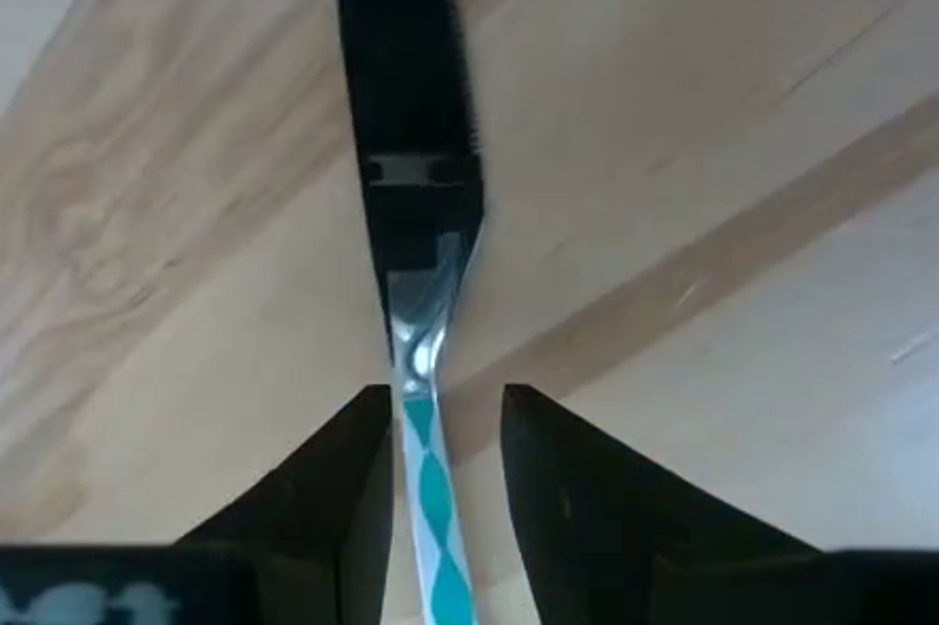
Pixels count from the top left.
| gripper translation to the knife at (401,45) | Left 0.01 m, then up 0.06 m, then forward 0.00 m. |
